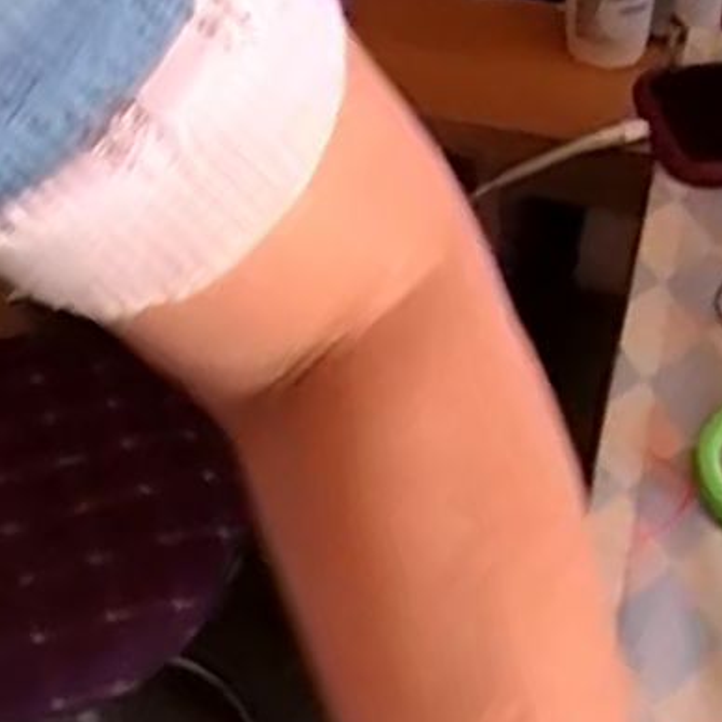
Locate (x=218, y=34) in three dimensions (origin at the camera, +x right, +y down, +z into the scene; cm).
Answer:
(-2.5, -5.8, 25.2)

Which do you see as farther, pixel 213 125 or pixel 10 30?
pixel 213 125

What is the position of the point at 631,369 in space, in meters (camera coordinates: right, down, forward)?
(0.106, 0.003, 0.554)

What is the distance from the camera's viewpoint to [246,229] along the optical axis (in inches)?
10.68

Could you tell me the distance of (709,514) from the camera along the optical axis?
19.55 inches

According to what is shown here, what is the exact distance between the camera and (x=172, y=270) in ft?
0.877

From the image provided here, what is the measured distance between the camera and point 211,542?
949 mm

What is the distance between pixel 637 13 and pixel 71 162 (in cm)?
70.3

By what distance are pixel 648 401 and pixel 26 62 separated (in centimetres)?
35.5

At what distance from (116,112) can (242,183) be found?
0.101 feet

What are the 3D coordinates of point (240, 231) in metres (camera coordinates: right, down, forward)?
(-0.023, -0.025, 0.271)

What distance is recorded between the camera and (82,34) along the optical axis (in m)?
0.235

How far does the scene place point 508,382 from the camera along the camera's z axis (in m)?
0.319

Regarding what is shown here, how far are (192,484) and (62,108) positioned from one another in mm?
773

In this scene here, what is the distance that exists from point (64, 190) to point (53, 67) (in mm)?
22

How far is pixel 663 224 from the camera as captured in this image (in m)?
0.615

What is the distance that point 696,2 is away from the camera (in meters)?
0.904

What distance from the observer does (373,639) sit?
0.296 m
